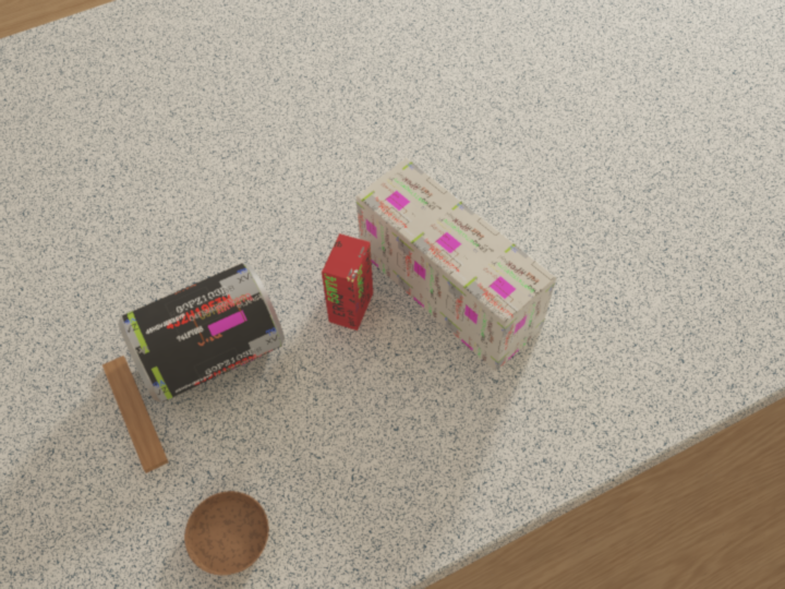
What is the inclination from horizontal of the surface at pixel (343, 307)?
90 degrees

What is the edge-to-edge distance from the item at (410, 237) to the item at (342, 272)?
21 mm

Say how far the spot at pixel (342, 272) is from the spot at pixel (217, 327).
103 mm

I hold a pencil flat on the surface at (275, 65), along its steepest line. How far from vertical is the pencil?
90 degrees

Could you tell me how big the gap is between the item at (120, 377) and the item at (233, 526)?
48 mm

